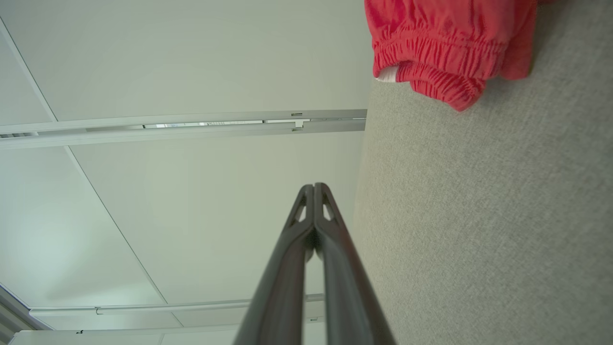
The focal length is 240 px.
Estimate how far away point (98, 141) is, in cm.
70.6
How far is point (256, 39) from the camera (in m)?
0.624
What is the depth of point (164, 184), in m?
0.824
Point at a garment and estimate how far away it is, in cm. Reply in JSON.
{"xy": [450, 42], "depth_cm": 12.2}
